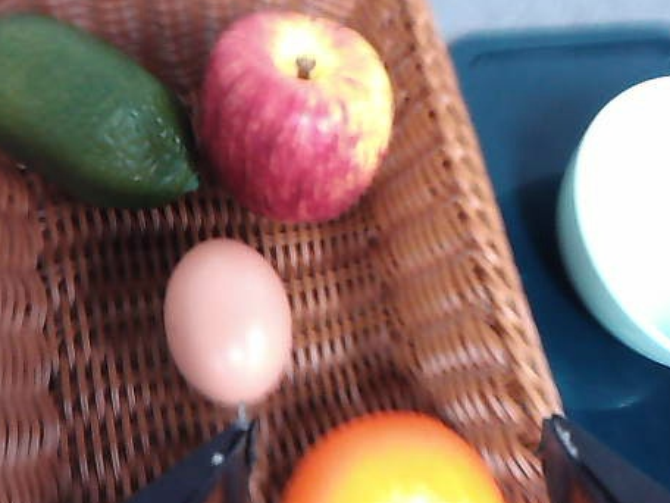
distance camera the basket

0.239 m

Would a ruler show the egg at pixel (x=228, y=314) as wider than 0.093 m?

nope

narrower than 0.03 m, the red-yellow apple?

nope

